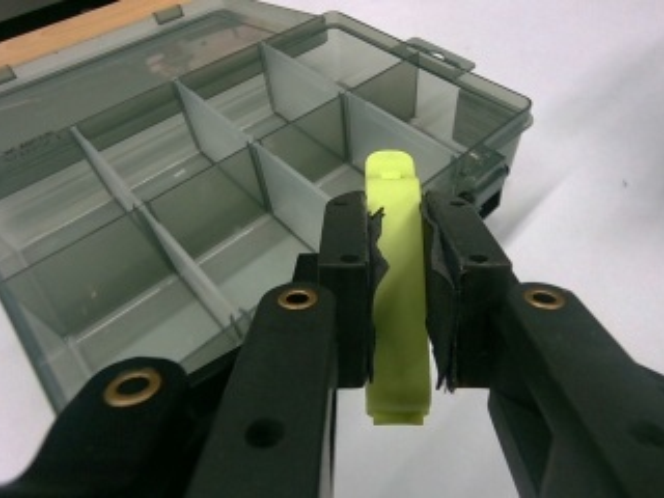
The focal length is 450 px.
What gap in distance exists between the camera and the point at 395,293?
0.317 feet

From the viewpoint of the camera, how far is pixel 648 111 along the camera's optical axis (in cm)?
24.0

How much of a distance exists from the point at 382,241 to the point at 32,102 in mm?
272

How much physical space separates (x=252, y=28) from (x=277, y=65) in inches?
4.89

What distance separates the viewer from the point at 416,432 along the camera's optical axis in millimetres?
145

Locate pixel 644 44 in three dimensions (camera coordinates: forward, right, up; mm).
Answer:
(285, 210, 137)

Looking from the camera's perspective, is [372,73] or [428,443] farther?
[372,73]

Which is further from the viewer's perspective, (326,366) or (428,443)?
(428,443)

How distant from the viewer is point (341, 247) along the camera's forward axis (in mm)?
86

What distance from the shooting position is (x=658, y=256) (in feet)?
0.586

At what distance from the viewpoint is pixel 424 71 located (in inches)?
8.59

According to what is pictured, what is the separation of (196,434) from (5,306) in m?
0.112

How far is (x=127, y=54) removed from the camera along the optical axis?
31.2 cm

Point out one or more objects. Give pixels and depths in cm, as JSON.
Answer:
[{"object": "yellow-green clip", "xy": [397, 291], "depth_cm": 9.7}]

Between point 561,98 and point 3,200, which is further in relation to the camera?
point 561,98

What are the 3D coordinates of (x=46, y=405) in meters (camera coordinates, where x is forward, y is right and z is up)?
(0.163, -0.099, -0.055)

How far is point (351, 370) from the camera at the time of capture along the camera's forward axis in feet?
0.276

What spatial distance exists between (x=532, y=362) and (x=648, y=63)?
301mm
